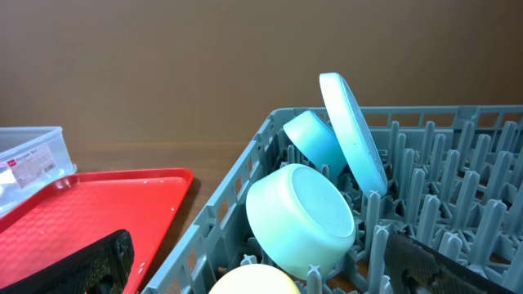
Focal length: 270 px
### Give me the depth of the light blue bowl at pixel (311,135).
38.1 centimetres

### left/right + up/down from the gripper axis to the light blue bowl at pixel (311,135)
7.4 centimetres to the right / 7.2 centimetres down

